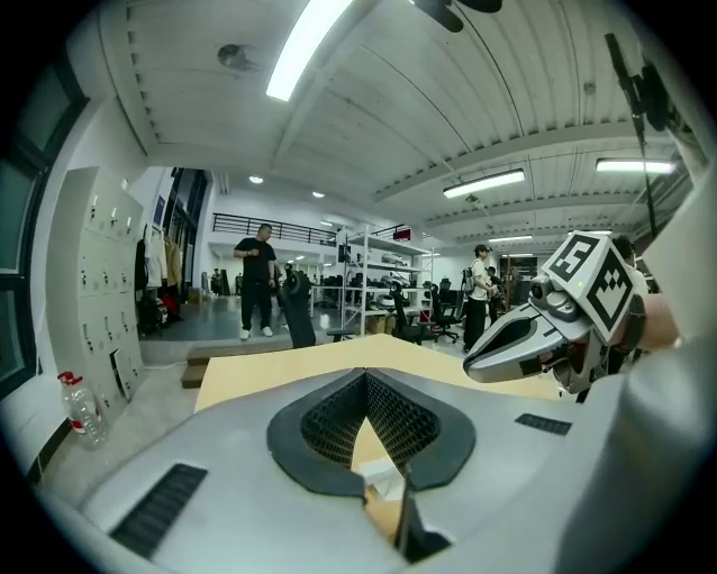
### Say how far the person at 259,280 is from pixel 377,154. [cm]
About 231 cm.

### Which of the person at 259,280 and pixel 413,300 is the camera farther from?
Pixel 413,300.

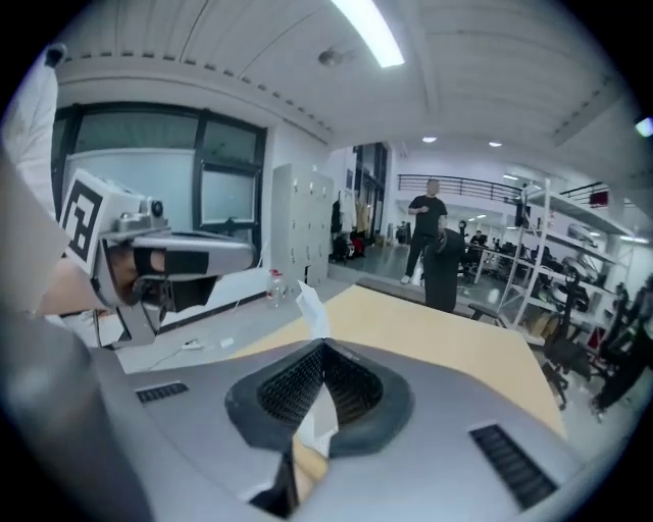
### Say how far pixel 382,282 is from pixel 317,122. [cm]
About 289 cm.

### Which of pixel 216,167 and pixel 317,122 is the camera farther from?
Pixel 317,122.

